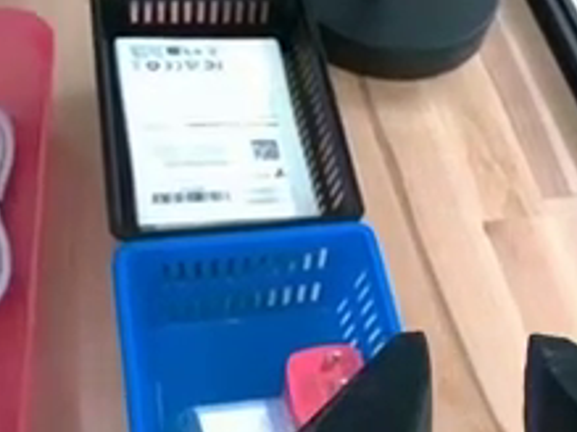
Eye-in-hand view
Operator: What's the camera's distance to point 396,193? In m, please. Roughly is fine. Reply in plain English.
Robot: I'd estimate 0.47 m.
Operator: Is the camera closer to point 522,243 than to point 40,343?
Robot: No.
Operator: Is it the case that point 401,127 lies farther from the camera than point 504,327?
Robot: Yes.
Operator: What depth does the camera see point 272,175 at? In m, please. Roughly is fine. Reply in plain English.
Robot: Point 272,175 sits about 0.41 m away.
Operator: I need the actual distance from point 40,343 to point 372,217, not the on-screen one. In m, please. Roughly is fine. Reply in plain English.
Robot: ~0.17 m
Operator: Tell me the distance from the viewpoint to point 372,217. In m, please. Roughly is fine. Reply in plain English.
Robot: Its depth is about 0.46 m.
